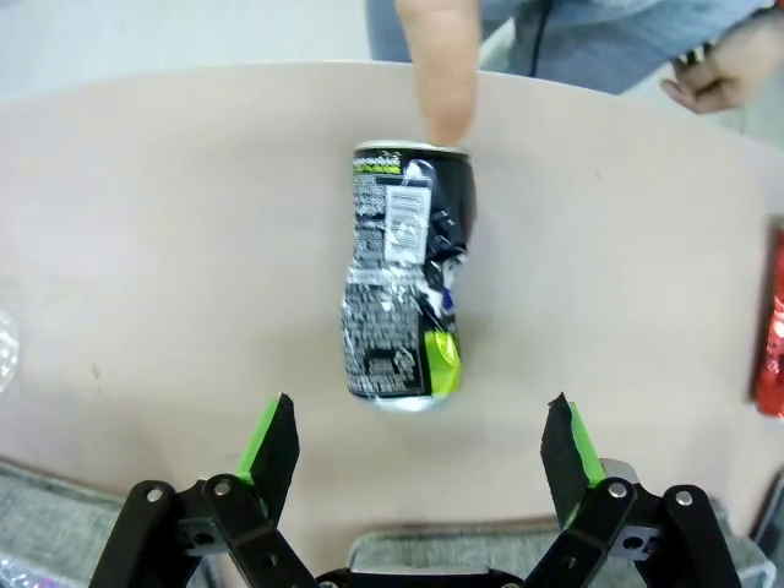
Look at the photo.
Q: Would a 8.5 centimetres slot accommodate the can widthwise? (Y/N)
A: Y
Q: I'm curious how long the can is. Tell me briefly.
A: At its longest, the can measures roughly 10.3 centimetres.
